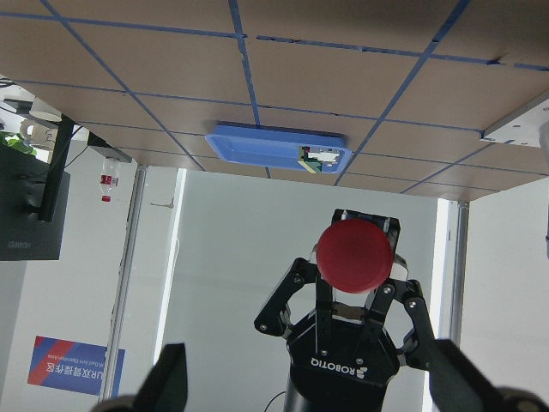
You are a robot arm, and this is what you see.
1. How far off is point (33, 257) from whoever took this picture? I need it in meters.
roughly 1.256 m
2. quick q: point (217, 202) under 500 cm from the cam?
yes
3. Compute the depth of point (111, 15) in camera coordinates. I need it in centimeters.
roughly 50.1 cm
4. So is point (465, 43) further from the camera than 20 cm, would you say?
yes
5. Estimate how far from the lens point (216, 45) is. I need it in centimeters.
roughly 54.8 cm
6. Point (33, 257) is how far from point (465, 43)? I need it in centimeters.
roughly 131.4 cm
